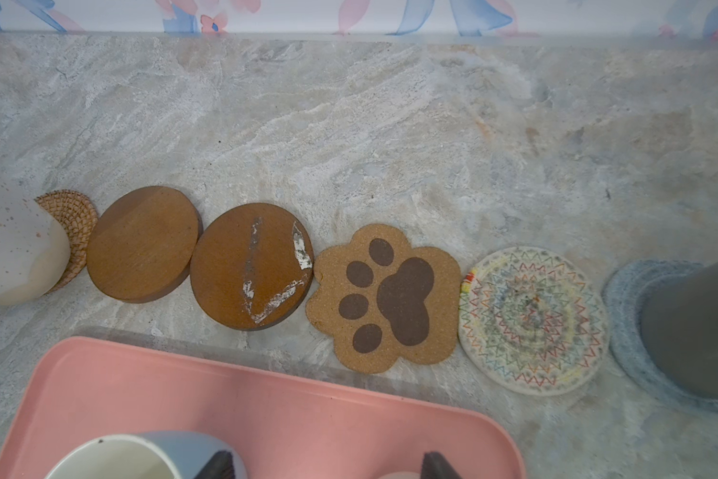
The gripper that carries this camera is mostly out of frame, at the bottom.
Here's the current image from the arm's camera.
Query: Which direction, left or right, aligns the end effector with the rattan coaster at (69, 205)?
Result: I'm going with left.
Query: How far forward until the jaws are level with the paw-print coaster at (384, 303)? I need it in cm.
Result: Roughly 17.1 centimeters ahead of the tips.
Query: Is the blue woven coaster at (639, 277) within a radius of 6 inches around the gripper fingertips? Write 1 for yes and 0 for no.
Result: 0
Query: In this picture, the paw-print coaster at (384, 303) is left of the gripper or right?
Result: The answer is right.
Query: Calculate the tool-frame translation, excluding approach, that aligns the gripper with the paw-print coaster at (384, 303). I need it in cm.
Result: Shift 4.3 centimeters right and 4.3 centimeters down.
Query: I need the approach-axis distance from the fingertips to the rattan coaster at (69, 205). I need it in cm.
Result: The rattan coaster at (69, 205): 27.1 centimeters.
